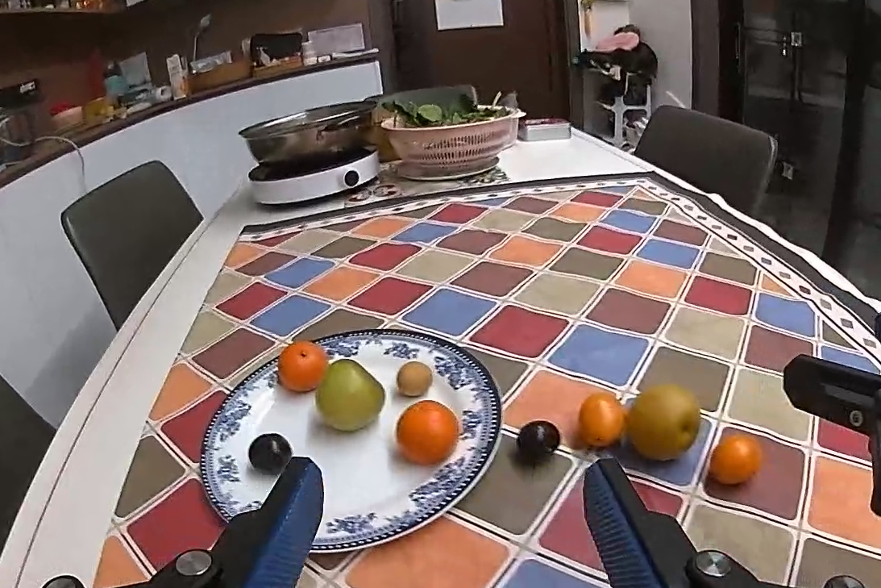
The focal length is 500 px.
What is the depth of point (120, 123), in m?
1.208
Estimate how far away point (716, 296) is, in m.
0.455
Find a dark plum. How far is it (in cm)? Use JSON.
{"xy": [538, 442], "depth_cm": 29.8}
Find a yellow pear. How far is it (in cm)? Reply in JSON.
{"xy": [662, 422], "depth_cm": 27.4}
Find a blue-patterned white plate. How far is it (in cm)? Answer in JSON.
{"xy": [371, 502], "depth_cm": 28.6}
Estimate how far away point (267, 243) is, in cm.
68.9
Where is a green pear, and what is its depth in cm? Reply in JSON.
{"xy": [348, 395], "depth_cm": 32.9}
